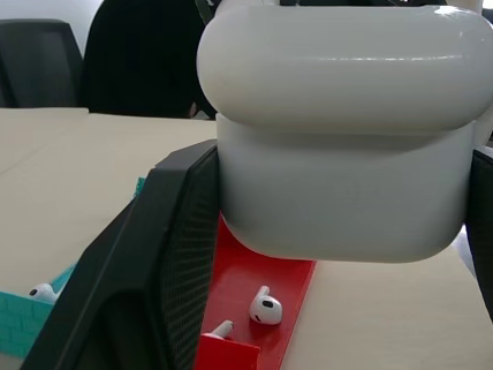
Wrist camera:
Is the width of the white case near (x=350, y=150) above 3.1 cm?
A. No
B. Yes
B
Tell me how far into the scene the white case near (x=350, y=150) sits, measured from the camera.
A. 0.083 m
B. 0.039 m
A
